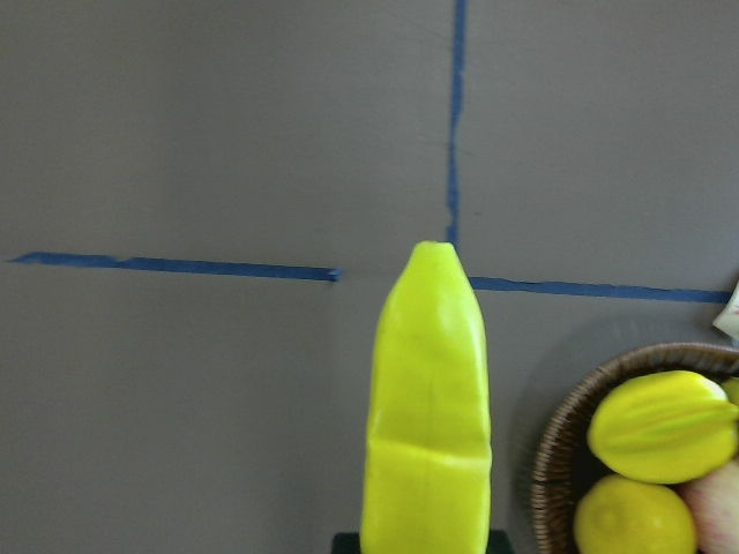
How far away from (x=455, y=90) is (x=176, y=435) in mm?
359

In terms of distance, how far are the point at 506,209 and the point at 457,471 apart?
1.144 feet

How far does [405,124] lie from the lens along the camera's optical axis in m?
0.443

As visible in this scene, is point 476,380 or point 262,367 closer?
point 476,380

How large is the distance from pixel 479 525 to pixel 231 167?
1.235ft

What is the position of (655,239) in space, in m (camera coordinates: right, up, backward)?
(0.234, 0.029, -0.439)

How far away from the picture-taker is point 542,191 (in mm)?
440

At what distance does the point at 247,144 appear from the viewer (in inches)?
17.26

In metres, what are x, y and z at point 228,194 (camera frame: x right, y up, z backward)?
(-0.116, 0.066, -0.435)

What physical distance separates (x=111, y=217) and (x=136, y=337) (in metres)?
0.099

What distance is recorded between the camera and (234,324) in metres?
0.426

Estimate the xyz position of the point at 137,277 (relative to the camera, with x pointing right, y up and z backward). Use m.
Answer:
(-0.186, -0.002, -0.427)

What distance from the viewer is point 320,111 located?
17.41 inches

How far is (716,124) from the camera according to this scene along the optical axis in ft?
1.471

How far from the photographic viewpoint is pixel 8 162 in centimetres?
43.3

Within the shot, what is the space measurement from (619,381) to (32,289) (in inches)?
18.03

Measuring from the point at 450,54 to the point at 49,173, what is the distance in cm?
34.5

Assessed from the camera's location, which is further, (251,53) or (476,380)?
(251,53)

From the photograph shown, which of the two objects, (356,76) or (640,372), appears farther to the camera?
(356,76)

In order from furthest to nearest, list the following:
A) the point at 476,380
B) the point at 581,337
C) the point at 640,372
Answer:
the point at 581,337
the point at 640,372
the point at 476,380

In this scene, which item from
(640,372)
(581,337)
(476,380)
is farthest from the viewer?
(581,337)

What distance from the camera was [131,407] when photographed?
41.9cm

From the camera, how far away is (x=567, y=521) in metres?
0.391
